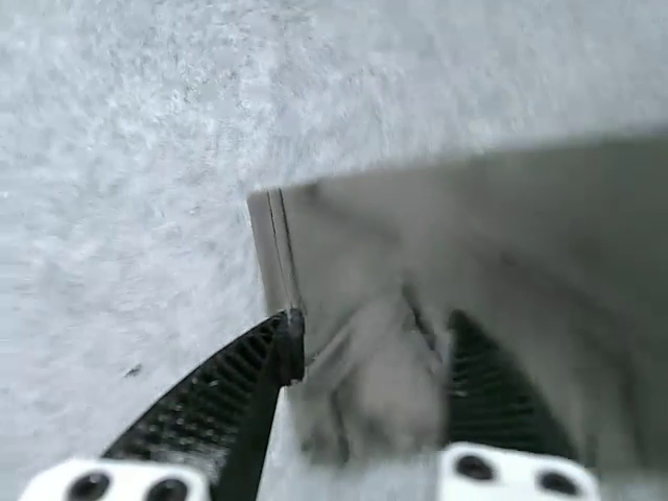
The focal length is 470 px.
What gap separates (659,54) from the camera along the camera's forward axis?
0.799 feet

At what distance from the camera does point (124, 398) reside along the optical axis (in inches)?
10.86

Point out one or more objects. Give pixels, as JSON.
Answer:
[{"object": "shirt", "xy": [469, 240]}]

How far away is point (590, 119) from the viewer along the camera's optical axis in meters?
0.249

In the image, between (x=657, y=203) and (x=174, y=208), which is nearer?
(x=657, y=203)

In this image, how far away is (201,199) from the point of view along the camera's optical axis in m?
0.291

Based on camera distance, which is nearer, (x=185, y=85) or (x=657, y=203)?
(x=657, y=203)

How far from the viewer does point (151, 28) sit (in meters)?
0.317

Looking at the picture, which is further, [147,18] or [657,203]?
[147,18]

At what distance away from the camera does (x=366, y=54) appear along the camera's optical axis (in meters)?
0.283

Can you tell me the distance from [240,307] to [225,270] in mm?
24

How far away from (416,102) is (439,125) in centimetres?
1.9

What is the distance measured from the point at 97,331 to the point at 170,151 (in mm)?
119

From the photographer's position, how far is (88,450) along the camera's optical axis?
0.900ft

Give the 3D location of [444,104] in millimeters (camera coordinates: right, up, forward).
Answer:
(68, 79, 268)

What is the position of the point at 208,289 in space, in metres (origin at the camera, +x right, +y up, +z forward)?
(-0.067, -0.026, 0.279)

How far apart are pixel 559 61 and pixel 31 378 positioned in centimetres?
35.7

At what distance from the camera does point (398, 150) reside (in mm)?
269
